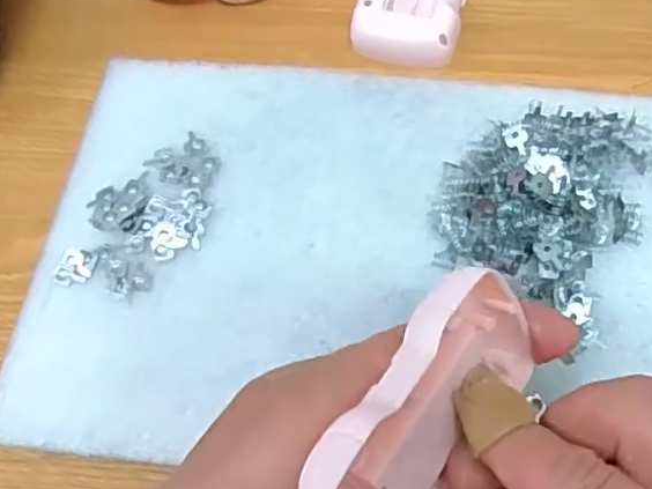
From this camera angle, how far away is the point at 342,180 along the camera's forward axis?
32.1 centimetres

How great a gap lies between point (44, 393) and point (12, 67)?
7.07 inches

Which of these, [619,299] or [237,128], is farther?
[237,128]

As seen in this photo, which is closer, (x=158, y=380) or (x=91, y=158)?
(x=158, y=380)

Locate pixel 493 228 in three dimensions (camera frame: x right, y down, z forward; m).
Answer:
(0.072, -0.007, 0.286)

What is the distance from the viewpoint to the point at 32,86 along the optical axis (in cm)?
37.8

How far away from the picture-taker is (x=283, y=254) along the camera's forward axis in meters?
0.309

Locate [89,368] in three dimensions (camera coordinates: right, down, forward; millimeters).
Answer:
(-96, 52, 305)

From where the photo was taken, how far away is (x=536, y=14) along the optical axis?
1.148 feet

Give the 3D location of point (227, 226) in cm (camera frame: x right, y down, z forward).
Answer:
(-4.2, -0.8, 32.0)

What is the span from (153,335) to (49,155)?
4.37 inches

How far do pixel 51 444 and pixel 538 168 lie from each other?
228 millimetres

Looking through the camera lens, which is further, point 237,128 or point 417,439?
point 237,128

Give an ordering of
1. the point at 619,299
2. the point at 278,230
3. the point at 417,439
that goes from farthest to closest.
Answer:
1. the point at 278,230
2. the point at 619,299
3. the point at 417,439

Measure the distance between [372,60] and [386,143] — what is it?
5.0 cm

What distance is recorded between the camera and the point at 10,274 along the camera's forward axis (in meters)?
0.339

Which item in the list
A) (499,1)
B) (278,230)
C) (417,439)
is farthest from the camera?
(499,1)

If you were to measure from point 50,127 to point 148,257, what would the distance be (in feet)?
0.308

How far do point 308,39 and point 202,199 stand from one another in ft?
0.333

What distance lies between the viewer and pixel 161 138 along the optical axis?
13.36 inches

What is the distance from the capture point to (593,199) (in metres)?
0.281

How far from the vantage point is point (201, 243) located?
31.7 centimetres

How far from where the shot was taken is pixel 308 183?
1.059ft
